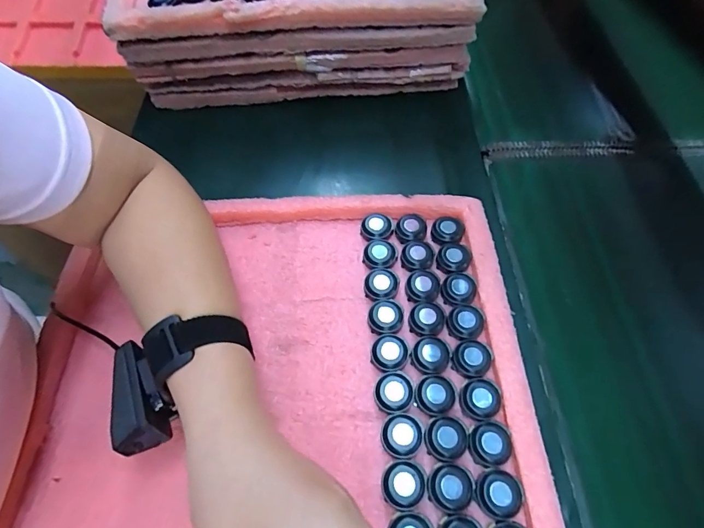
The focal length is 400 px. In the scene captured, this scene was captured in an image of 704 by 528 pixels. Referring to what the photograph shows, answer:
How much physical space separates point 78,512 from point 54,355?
0.118m

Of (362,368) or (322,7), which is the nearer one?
(362,368)

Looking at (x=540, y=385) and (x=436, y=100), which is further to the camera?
(x=436, y=100)

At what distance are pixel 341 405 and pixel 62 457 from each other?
20.4 centimetres

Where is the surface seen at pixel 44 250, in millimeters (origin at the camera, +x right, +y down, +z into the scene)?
(-329, -15, 433)

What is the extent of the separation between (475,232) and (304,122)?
0.878 feet

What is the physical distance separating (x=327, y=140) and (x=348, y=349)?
0.298m

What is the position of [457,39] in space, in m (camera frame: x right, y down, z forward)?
(0.112, -0.238, 0.429)

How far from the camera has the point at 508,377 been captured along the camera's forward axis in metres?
0.303

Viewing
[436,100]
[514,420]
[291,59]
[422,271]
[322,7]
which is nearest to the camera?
[514,420]

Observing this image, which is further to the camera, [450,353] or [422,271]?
[422,271]

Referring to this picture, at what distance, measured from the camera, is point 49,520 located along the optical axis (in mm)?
272

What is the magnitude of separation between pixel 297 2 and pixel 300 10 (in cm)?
1.0

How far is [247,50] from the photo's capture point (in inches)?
16.77

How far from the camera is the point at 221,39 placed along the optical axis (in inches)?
16.17

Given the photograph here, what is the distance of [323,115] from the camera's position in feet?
1.666

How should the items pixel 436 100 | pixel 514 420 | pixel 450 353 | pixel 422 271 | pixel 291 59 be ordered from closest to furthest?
pixel 514 420 → pixel 450 353 → pixel 422 271 → pixel 291 59 → pixel 436 100

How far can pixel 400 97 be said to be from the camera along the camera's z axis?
50.2 cm

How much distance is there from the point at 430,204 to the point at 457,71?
205 mm

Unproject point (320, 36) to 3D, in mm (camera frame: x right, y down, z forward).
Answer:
(-32, -233, 414)

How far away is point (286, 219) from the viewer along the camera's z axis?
39.1cm

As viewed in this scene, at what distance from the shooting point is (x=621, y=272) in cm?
43.1

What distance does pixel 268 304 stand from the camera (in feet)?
1.150
